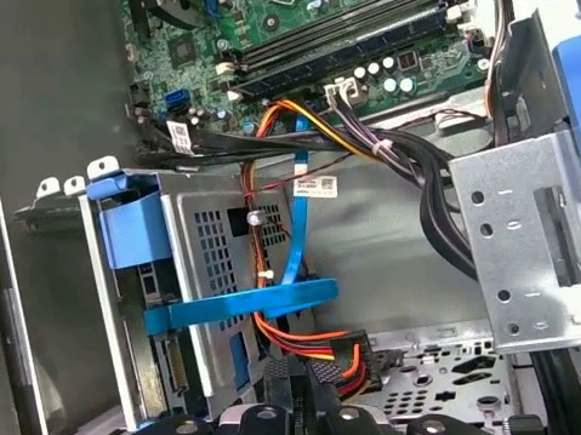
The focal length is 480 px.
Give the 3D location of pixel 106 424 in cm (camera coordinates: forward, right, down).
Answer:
(23.5, -9.1, 10.2)

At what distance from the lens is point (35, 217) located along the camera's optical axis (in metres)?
0.25

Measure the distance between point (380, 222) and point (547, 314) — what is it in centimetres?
18.2

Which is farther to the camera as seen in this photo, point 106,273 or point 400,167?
point 400,167

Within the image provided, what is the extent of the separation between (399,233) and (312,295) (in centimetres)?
14.7

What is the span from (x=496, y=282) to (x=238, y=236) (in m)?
0.14

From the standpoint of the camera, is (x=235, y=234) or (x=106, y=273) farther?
(x=235, y=234)

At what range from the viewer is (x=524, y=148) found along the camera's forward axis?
0.14m

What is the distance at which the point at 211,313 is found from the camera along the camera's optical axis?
171 mm

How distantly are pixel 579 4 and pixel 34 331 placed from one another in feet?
0.86

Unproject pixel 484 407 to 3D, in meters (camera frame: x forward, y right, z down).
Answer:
(0.207, 0.081, 0.080)

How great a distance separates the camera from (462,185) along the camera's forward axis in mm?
148

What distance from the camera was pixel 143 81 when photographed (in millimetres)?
362

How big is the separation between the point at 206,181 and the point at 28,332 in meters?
0.11

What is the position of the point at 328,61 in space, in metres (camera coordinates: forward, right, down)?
(0.288, 0.023, -0.095)

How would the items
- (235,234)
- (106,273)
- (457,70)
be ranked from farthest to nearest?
(457,70)
(235,234)
(106,273)

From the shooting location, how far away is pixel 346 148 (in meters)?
0.26

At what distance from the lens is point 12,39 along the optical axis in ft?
0.83

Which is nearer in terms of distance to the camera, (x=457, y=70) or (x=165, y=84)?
(x=457, y=70)

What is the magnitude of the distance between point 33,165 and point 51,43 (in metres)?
0.09

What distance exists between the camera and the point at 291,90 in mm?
318

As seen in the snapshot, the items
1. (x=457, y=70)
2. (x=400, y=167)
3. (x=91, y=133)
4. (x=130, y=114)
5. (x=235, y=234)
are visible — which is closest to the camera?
(x=400, y=167)

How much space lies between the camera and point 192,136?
0.27 meters
